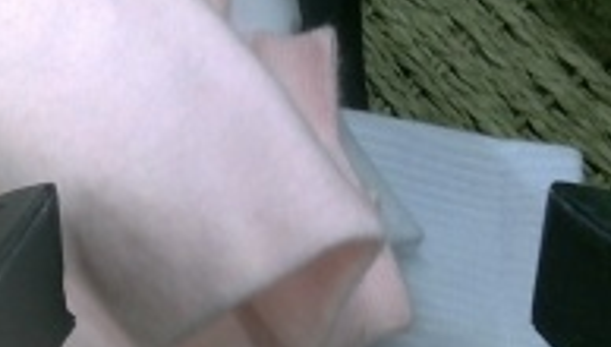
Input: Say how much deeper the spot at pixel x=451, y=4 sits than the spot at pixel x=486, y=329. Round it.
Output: 4 cm
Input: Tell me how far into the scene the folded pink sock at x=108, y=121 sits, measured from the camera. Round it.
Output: 11 cm
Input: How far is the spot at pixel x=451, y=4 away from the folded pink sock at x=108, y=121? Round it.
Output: 12 cm
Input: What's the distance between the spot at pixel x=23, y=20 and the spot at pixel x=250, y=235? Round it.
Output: 5 cm
